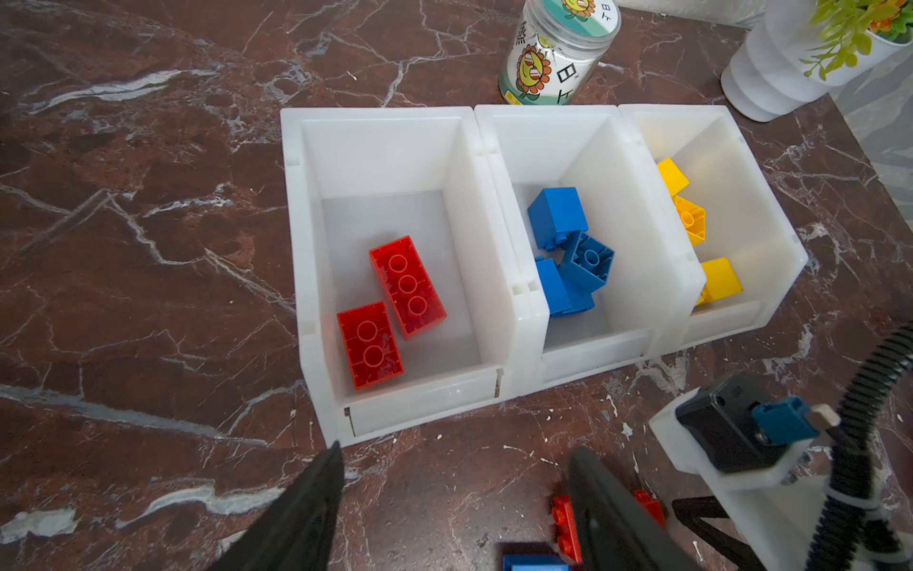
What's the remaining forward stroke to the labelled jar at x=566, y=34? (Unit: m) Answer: Around 0.257 m to go.
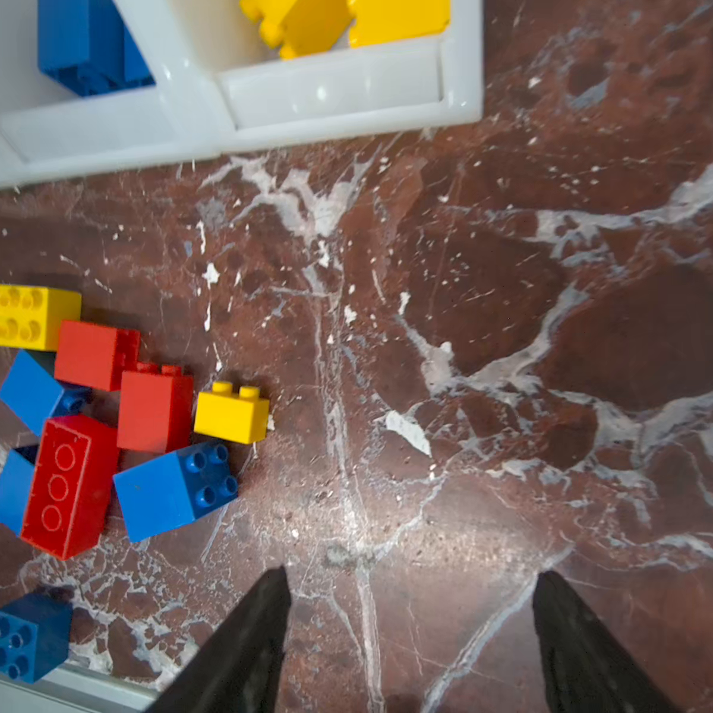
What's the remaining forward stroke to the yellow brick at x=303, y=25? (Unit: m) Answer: Around 0.165 m to go.
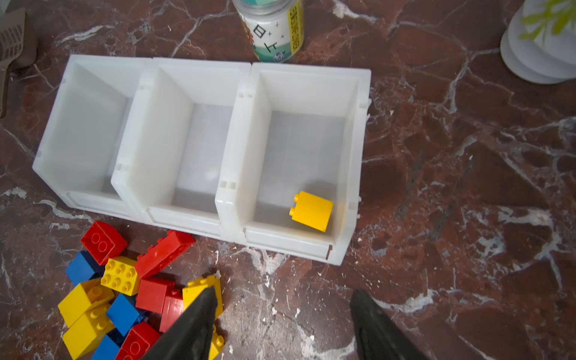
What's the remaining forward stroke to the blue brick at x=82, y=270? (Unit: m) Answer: Around 0.137 m to go.
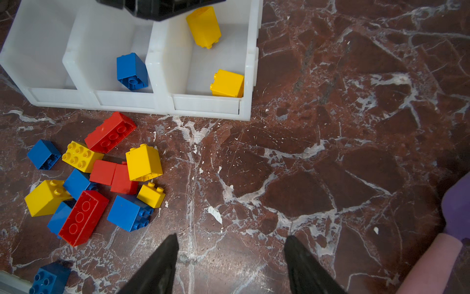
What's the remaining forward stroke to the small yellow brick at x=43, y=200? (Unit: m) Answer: Around 0.121 m to go.
